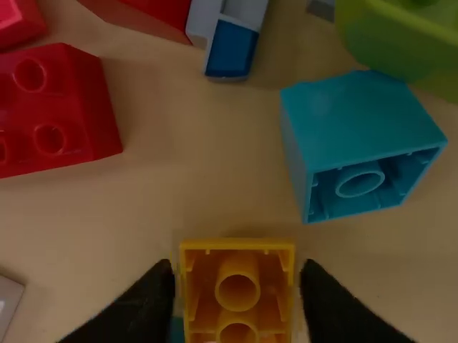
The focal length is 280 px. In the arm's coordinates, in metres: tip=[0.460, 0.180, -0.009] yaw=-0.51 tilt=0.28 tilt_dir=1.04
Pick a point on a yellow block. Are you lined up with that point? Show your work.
Yellow block: pixel (237, 245)
Spot straight below the gripper: (236, 275)
Gap right in the picture: about 0.000 m
Gap up in the picture: about 0.016 m
Picture right, in the arm's axes = (cos(yaw), sin(yaw)) = (cos(-0.51), sin(-0.51)) = (0.873, -0.488)
Picture up, in the arm's axes = (-sin(yaw), cos(yaw)) = (0.488, 0.873)
Move = gap right * picture right + gap up * picture up = 0.000 * (0.873, -0.488) + 0.016 * (0.488, 0.873) = (0.008, 0.014) m
New position = tip + move = (0.460, 0.180) + (0.008, 0.014) = (0.468, 0.194) m
Length of the move = sqrt(0.008^2 + 0.014^2) = 0.016 m
Lined up (within 0.02 m)? 0.016 < 0.02, so yes
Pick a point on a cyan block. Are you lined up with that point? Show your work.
Cyan block: pixel (361, 118)
Spot straight below the gripper: (236, 275)
Gap right in the picture: about 0.032 m
Gap up in the picture: about 0.052 m
Picture right, in the arm's axes = (cos(yaw), sin(yaw)) = (cos(-0.51), sin(-0.51)) = (0.873, -0.488)
Picture up, in the arm's axes = (-sin(yaw), cos(yaw)) = (0.488, 0.873)
Move = gap right * picture right + gap up * picture up = 0.032 * (0.873, -0.488) + 0.052 * (0.488, 0.873) = (0.053, 0.030) m
New position = tip + move = (0.460, 0.180) + (0.053, 0.030) = (0.513, 0.210) m
Length of the move = sqrt(0.053^2 + 0.030^2) = 0.061 m
Lined up (within 0.02 m)? 0.061 >= 0.02, so no
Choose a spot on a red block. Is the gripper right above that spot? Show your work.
Red block: pixel (68, 107)
Spot straight below the gripper: (236, 275)
Gap right in the picture: about -0.047 m
Gap up in the picture: about 0.056 m
Picture right, in the arm's axes = (cos(yaw), sin(yaw)) = (cos(-0.51), sin(-0.51)) = (0.873, -0.488)
Picture up, in the arm's axes = (-sin(yaw), cos(yaw)) = (0.488, 0.873)
Move = gap right * picture right + gap up * picture up = -0.047 * (0.873, -0.488) + 0.056 * (0.488, 0.873) = (-0.014, 0.072) m
New position = tip + move = (0.460, 0.180) + (-0.014, 0.072) = (0.446, 0.252) m
Length of the move = sqrt((-0.014)^2 + 0.072^2) = 0.073 m
Lined up (within 0.02 m)? 0.073 >= 0.02, so no
